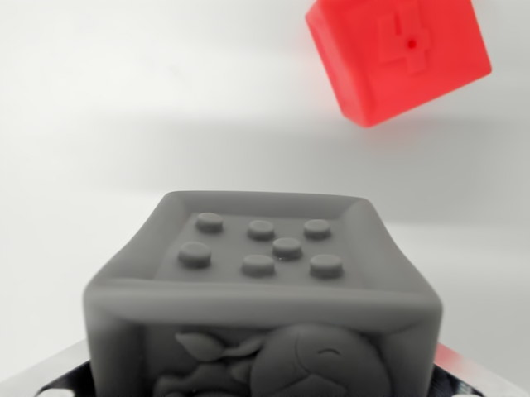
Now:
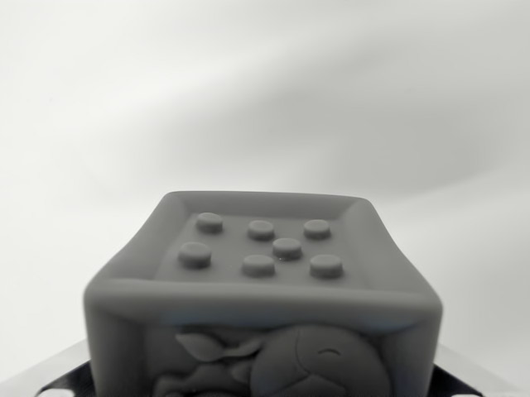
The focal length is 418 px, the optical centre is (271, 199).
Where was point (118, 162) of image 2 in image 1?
[67, 231]
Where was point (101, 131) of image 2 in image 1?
[64, 202]
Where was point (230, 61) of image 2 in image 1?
hidden
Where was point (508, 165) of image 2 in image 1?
hidden
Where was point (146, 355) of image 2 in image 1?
on the gripper
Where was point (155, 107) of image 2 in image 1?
[119, 204]
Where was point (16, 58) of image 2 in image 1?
[15, 118]
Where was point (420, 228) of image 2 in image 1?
hidden
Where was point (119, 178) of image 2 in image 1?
[63, 244]
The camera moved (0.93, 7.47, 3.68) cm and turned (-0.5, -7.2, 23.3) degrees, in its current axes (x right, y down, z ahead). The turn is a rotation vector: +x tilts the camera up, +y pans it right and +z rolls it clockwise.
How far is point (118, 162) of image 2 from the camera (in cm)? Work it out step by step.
Match in image 1: (67, 231)
Lens distortion: small
With the camera's turn undone = (67, 231) rotated by (0.5, 7.2, -23.3) degrees = (154, 290)
Disparity in y = 290 - 162 = 128 px
Pixels from centre = 290 - 199 = 91 px
Depth = (focal length * move down - pixels from centre * move ahead) / disparity = (418 * 7.47 - 91 * 3.68) / 128 = (3122.46 - 334.88) / 128 = 2787.58 / 128 = 21.8 cm
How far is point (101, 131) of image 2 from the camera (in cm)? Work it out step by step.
Match in image 1: (64, 202)
Lens distortion: small
With the camera's turn undone = (64, 202) rotated by (0.5, 7.2, -23.3) degrees = (141, 266)
Disparity in y = 266 - 131 = 135 px
Pixels from centre = 266 - 199 = 67 px
Depth = (focal length * move down - pixels from centre * move ahead) / disparity = (418 * 7.47 - 67 * 3.68) / 135 = (3122.46 - 246.56) / 135 = 2875.9 / 135 = 21.3 cm
